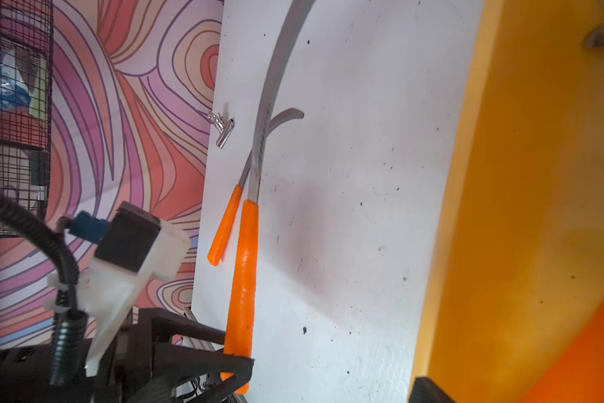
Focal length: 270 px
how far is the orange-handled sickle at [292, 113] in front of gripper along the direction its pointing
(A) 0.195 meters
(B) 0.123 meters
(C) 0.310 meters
C

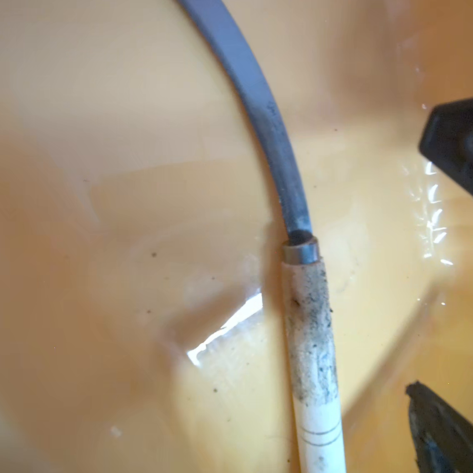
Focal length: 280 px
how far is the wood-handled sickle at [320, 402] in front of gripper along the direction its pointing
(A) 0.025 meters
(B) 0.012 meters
A

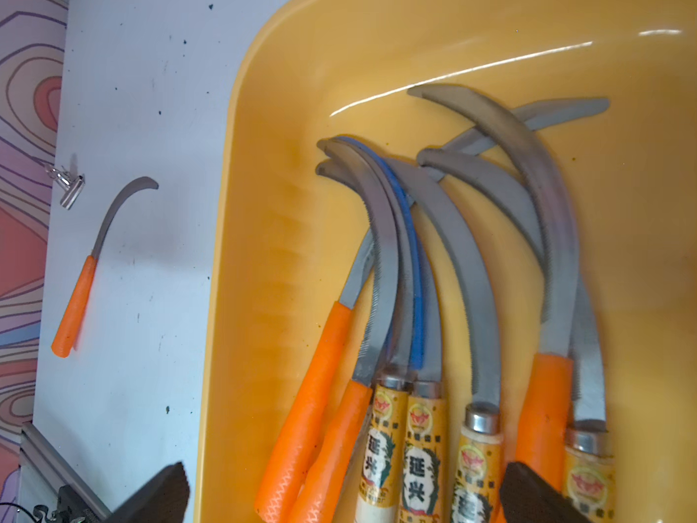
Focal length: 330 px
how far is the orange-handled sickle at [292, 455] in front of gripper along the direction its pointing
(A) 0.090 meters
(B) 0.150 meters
A

